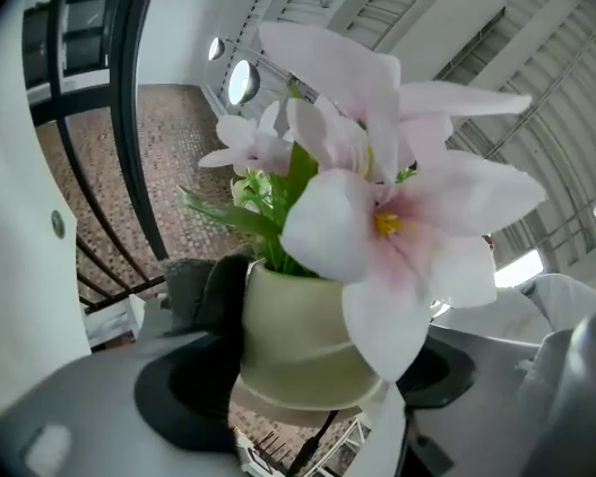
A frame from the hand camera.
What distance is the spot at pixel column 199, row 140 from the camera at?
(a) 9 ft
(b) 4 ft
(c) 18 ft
(a) 9 ft
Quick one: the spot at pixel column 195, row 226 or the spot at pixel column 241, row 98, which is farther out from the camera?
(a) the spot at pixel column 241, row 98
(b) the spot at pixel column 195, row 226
(b) the spot at pixel column 195, row 226
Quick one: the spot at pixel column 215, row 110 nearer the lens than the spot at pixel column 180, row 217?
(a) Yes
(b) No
(b) No
